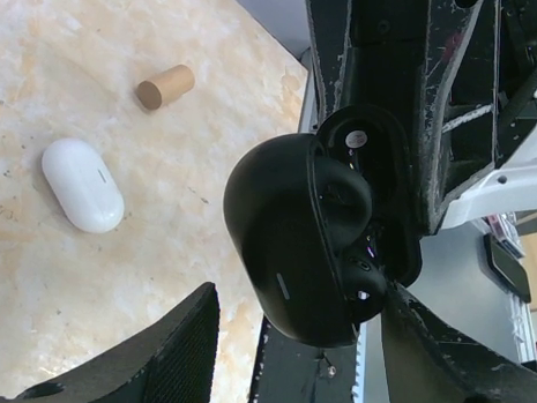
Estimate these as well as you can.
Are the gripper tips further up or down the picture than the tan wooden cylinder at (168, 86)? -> down
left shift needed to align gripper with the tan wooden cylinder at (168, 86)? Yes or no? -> yes
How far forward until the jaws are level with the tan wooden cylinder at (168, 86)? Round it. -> 28 cm
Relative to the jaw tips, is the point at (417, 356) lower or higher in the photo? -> lower
